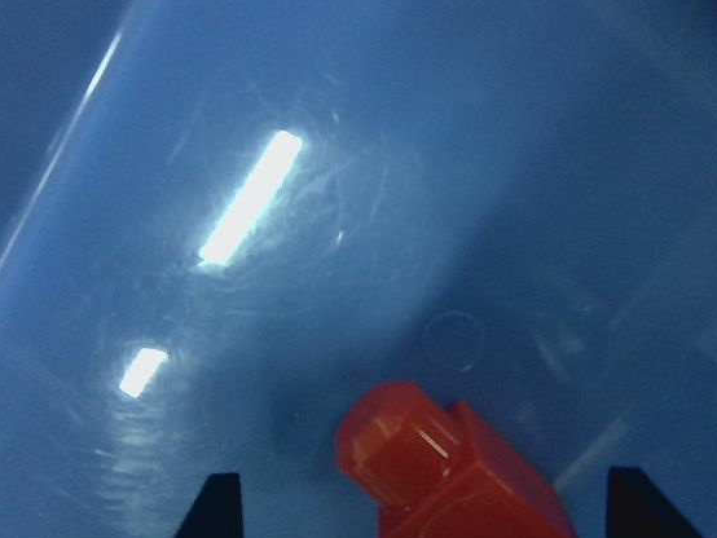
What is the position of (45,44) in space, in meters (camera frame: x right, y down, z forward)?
(-0.066, -0.047, 0.128)

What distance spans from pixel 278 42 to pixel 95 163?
53 millimetres

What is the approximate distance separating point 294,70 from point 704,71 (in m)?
0.10

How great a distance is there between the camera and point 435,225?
0.15m

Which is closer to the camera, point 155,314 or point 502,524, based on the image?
point 502,524

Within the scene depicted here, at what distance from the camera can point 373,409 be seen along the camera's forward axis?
13.9cm

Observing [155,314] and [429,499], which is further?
[155,314]

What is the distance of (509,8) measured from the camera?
0.14m

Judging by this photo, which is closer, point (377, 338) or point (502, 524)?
point (502, 524)

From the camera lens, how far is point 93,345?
157mm

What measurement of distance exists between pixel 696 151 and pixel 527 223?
4.3 cm

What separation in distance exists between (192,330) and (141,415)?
0.03m

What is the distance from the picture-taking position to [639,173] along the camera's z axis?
0.470 feet

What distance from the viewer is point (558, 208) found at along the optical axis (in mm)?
146

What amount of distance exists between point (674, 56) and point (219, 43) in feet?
0.35

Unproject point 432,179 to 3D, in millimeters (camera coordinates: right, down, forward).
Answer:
(18, -22, 145)

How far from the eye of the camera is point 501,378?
15.6cm

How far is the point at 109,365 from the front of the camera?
0.16m

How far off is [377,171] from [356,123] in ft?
0.04

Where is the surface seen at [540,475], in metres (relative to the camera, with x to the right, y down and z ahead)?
(0.049, 0.055, 0.159)

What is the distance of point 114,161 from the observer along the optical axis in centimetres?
14.6
